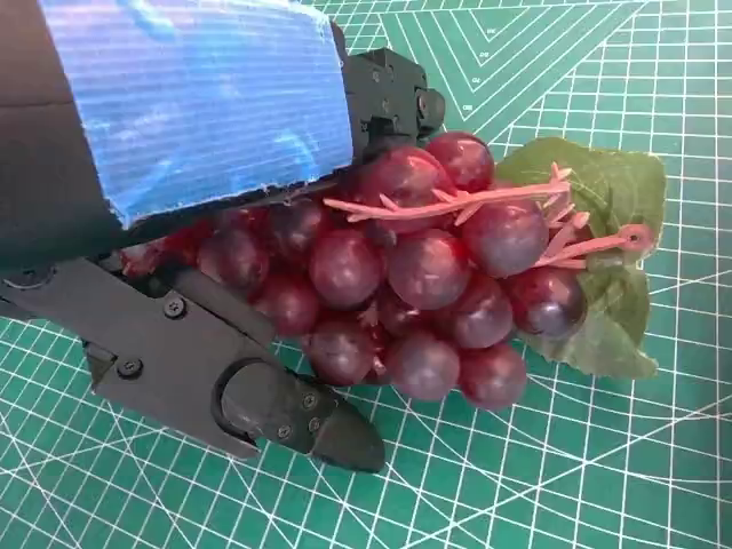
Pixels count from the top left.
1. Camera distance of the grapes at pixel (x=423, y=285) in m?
Around 0.096 meters
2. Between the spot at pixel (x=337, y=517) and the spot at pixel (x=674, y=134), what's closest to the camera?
The spot at pixel (x=337, y=517)
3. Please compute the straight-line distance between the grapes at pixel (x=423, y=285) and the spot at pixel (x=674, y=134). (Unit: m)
Around 0.126 meters
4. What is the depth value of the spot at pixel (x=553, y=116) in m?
Around 0.175 meters
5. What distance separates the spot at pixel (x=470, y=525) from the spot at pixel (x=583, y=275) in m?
Around 0.068 meters
